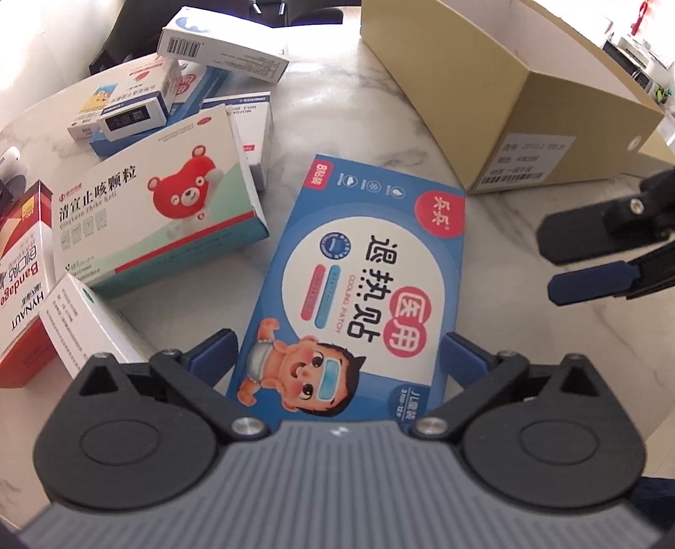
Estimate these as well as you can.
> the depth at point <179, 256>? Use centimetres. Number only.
15
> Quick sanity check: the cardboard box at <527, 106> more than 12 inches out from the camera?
no
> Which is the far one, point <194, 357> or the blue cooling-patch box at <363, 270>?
blue cooling-patch box at <363, 270>
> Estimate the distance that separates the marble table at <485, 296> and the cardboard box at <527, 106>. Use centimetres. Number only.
12
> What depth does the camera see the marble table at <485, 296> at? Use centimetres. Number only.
19
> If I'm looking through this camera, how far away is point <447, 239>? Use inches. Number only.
7
